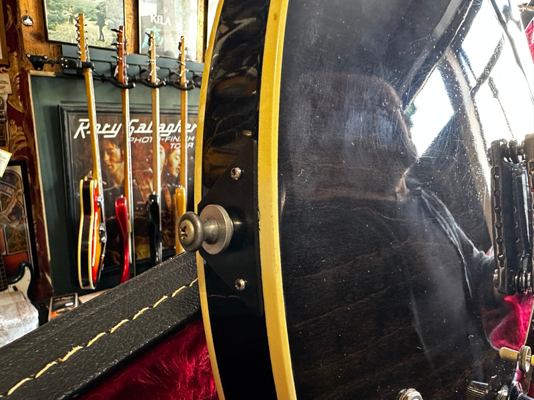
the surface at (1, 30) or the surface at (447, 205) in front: the surface at (447, 205)
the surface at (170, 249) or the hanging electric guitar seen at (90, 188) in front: the hanging electric guitar seen at (90, 188)
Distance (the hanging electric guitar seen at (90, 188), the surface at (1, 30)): 2.2 feet
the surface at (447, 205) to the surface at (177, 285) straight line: 1.5 feet
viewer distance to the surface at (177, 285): 3.0 feet
